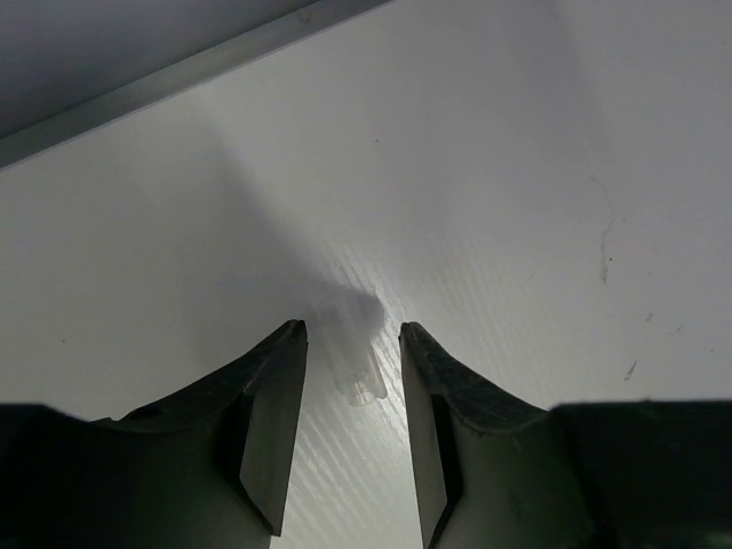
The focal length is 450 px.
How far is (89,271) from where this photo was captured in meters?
0.13

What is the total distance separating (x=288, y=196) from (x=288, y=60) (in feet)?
0.14

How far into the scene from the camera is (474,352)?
18.0cm

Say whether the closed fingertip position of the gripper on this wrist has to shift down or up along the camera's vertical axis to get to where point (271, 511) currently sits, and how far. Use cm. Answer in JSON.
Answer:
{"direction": "down", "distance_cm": 3.5}

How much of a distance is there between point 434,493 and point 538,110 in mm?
154

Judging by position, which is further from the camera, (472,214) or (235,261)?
(472,214)

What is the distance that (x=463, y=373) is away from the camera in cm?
9.6

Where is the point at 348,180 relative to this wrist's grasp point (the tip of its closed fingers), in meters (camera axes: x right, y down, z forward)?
(-0.001, -0.051, 0.006)

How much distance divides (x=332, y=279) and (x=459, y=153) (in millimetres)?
67

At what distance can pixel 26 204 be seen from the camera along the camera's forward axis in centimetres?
12.7

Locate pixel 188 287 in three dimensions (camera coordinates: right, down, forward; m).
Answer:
(-0.058, 0.002, 0.143)

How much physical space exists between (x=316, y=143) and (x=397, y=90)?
0.115 feet

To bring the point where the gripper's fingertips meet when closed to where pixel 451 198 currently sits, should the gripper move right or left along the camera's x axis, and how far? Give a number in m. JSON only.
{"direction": "right", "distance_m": 0.037}

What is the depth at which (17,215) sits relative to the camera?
0.414ft

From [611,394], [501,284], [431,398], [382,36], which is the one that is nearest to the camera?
[431,398]

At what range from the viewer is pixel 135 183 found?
0.14 metres

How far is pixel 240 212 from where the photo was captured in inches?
5.71

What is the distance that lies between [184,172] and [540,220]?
13.5cm

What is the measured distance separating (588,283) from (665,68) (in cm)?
9.9

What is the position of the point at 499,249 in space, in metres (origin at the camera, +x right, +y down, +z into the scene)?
(0.052, -0.012, 0.177)

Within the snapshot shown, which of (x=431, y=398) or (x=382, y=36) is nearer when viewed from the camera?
(x=431, y=398)

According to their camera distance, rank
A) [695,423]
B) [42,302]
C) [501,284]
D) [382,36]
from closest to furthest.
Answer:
1. [695,423]
2. [42,302]
3. [382,36]
4. [501,284]

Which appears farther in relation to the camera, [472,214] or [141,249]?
[472,214]

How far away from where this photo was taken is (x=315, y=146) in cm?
15.0

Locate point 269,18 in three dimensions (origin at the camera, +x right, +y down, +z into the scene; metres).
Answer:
(-0.033, -0.086, 0.145)

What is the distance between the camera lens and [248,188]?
0.14 meters

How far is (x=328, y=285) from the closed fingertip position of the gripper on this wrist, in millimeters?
19
